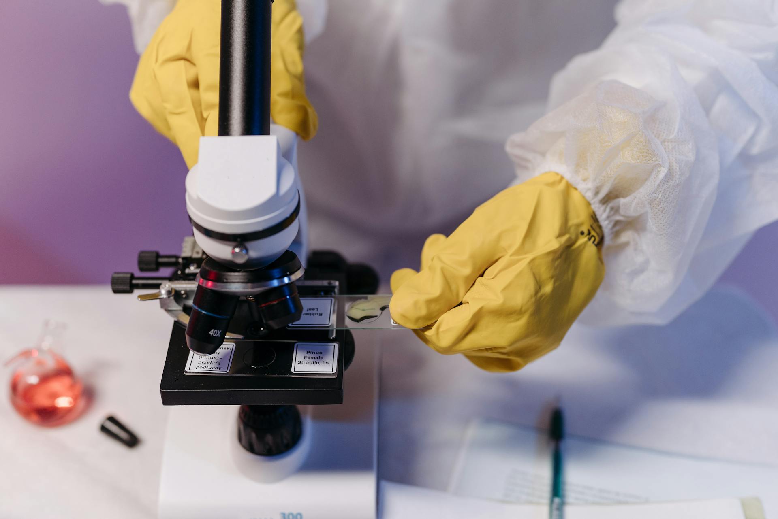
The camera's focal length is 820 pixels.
From the image, estimate how long the microscope stage at (257, 370) really is.
Maybe 96 mm.
300 mm of clearance, enough for the yellow rubber glove at (505, 277)?
Yes
Looking at the picture, what's the actual width of the objective lens at (209, 320)?
About 18 mm across.
What's nearer the camera in this picture, the yellow rubber glove at (505, 277) or the white nosepiece housing at (243, 201)?
Looks like the white nosepiece housing.
Estimate the white nosepiece housing at (243, 201)'s real width, not how big it looks in the image.
That'd be about 57 mm.
How far apart are the microscope stage at (257, 370) and the yellow rubber glove at (505, 277) in real space, point to point?
Straight line: 140 mm.
